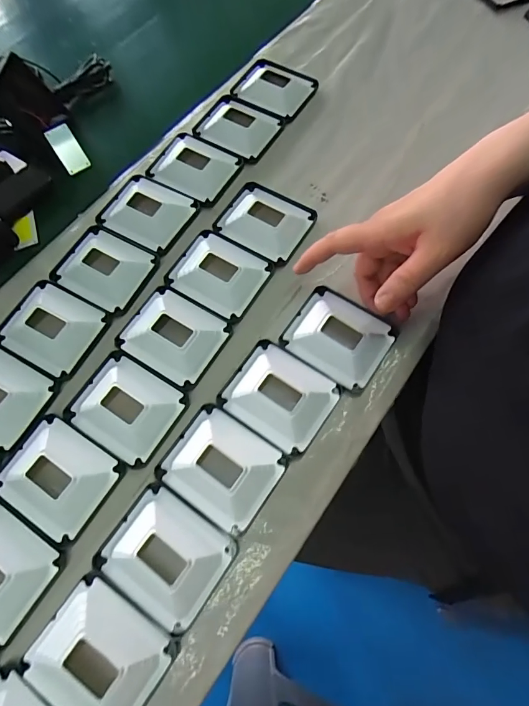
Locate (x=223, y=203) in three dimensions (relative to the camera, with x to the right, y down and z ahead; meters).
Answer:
(-0.040, -0.145, 0.382)

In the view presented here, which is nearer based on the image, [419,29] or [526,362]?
[526,362]

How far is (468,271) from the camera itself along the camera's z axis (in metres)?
0.283

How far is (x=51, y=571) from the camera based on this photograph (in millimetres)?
268

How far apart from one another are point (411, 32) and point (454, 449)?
0.511m

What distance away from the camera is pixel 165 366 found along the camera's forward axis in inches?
12.54

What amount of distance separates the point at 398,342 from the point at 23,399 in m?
0.300

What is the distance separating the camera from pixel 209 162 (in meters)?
0.382

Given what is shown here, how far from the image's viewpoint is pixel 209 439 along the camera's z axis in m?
0.287

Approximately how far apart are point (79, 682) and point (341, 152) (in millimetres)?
492

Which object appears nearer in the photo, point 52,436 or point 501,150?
point 501,150

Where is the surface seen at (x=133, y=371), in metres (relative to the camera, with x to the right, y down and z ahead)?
(-0.106, 0.015, 0.319)

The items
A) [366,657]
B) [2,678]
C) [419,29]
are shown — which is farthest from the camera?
[366,657]

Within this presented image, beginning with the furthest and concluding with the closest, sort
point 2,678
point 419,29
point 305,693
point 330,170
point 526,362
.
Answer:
point 305,693, point 419,29, point 330,170, point 2,678, point 526,362

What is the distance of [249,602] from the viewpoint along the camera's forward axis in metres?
0.262

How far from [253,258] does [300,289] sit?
0.167ft

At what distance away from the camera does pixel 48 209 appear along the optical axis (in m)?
0.404

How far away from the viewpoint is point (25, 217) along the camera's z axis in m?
0.386

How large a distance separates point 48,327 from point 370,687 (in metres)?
1.069

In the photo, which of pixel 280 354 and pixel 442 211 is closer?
pixel 442 211

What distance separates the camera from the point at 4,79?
0.374 metres

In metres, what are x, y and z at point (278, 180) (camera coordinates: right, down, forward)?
(0.014, -0.171, 0.390)

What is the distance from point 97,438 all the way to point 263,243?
214 mm
